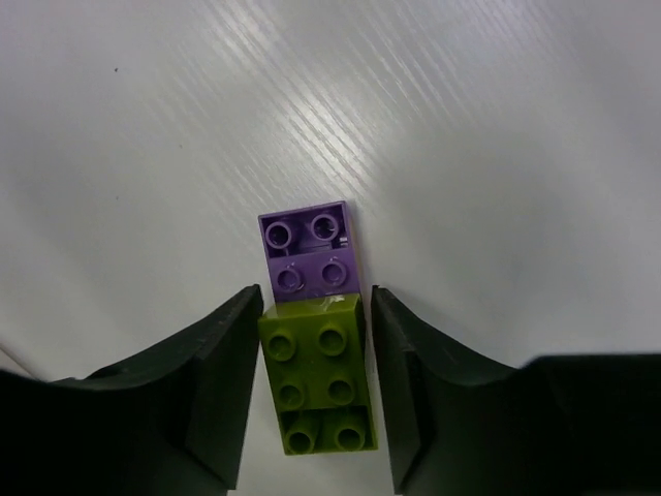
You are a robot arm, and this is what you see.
Would a straight approach by the gripper come within 3 cm of the purple lego at (311, 257)?
Answer: yes
Relative to the photo, should the purple lego at (311, 257) be pushed down or up so it arrives at the lime green lego at (313, 338)?
Answer: down
